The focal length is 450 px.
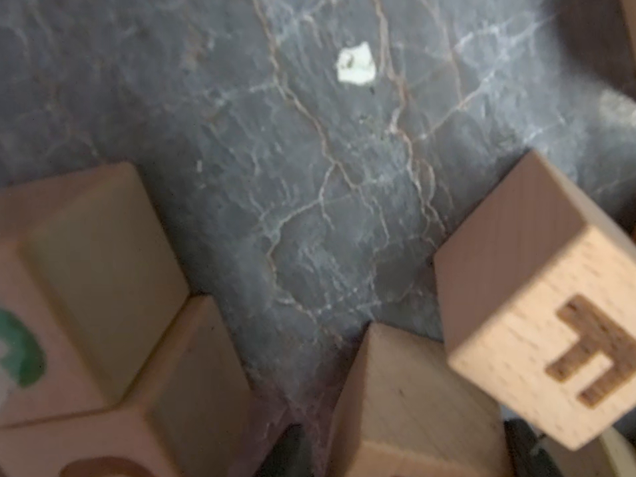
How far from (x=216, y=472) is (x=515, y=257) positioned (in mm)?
71

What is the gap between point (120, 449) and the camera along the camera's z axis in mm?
86

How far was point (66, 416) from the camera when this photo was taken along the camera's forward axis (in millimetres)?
85

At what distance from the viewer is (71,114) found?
9.2 centimetres

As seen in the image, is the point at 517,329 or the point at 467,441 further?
the point at 467,441

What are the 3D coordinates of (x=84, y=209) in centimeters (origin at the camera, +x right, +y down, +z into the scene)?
(-3.6, -0.5, 8.0)

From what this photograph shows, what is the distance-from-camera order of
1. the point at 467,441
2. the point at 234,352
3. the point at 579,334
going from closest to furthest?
1. the point at 579,334
2. the point at 467,441
3. the point at 234,352

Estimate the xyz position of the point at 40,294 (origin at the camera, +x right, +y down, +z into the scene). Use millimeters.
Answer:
(-38, 7, 73)

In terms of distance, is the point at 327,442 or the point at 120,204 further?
the point at 327,442

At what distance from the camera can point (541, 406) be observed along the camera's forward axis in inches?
2.73

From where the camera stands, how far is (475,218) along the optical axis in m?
0.084

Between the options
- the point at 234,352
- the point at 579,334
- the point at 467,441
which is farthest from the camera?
the point at 234,352

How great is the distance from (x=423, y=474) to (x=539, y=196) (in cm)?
5.0

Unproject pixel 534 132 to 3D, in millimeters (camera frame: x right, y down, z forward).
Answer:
(41, -19, 78)

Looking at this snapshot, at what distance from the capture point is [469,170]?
0.274ft

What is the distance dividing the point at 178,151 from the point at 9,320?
3.5cm

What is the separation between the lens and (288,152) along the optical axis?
88mm

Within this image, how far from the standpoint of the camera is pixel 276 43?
0.079 metres

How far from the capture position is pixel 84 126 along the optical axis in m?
0.092

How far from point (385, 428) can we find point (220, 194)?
0.171ft

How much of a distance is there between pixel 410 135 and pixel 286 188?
27mm

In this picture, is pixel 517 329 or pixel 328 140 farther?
pixel 328 140

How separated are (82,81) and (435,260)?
0.073 m
